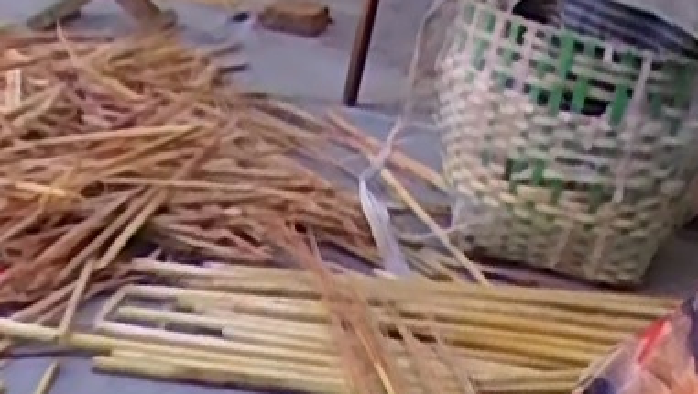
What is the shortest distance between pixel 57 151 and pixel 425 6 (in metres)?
1.544

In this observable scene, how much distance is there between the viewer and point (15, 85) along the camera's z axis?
1.206 meters

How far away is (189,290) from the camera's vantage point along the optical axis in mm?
927

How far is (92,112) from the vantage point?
4.111 ft

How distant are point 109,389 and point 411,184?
1.975ft

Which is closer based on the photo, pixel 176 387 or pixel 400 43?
pixel 176 387

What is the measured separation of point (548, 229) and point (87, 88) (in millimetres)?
625

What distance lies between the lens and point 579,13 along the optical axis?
97.7 cm

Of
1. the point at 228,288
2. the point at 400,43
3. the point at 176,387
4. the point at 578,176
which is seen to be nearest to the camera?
the point at 176,387

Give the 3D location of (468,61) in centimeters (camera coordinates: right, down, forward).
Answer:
(11.9, -13.6, 107.5)

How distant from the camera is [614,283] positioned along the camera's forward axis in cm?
108.9

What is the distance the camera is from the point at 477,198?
1082mm

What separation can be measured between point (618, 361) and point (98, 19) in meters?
1.969

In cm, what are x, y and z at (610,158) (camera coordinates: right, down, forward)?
(24.7, -3.6, 101.5)

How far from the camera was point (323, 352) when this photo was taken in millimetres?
844

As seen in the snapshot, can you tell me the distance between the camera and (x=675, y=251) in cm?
120.5

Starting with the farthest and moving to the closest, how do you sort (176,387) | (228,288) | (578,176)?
(578,176)
(228,288)
(176,387)

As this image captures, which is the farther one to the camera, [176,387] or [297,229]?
[297,229]

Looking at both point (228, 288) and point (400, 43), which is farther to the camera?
point (400, 43)

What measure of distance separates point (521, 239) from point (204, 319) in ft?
1.158

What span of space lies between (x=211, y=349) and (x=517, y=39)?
1.417 ft

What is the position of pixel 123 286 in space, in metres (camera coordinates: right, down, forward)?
(-0.195, 0.078, 0.926)

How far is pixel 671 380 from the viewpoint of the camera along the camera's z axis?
243mm
